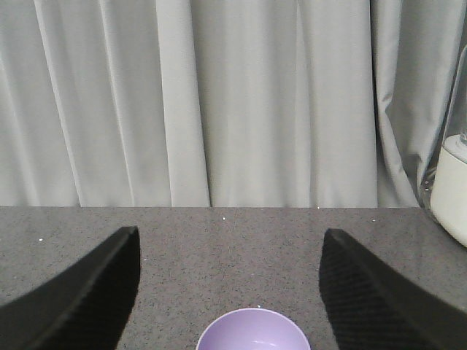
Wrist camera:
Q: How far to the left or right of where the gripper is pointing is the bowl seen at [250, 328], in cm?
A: 2.5 cm right
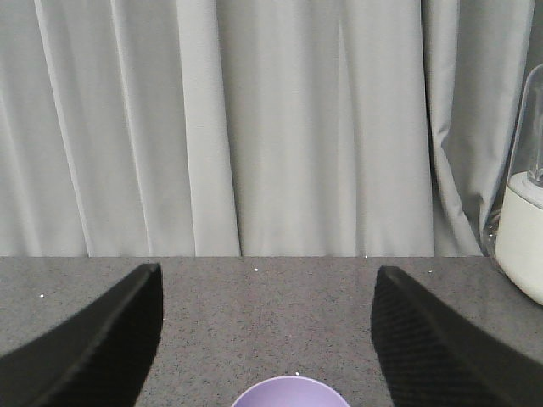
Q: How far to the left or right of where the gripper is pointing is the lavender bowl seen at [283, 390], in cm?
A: 1.6 cm right
